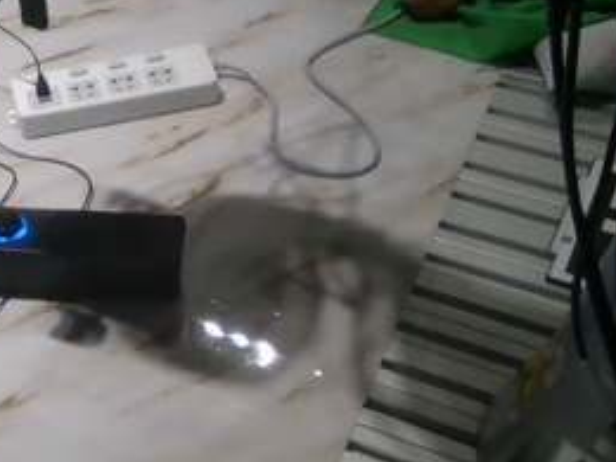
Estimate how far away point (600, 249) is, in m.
0.706
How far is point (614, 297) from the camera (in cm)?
68.8
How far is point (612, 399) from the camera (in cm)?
68.9
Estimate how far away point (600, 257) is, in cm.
70.4
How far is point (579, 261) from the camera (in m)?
0.720
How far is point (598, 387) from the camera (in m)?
0.694
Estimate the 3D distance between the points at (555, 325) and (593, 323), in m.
0.033
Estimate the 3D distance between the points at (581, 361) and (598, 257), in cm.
6.8
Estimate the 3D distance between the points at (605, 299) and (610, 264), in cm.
2.4
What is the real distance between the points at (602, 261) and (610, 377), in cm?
7.5
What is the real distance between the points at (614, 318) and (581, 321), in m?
0.022
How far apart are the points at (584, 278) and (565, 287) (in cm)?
1.8
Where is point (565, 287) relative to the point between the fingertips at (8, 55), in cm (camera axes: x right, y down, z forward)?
38.6, 17.9, -11.7
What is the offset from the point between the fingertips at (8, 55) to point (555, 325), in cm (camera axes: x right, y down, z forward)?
38.0, 20.4, -11.8
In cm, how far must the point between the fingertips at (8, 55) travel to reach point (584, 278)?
44.9
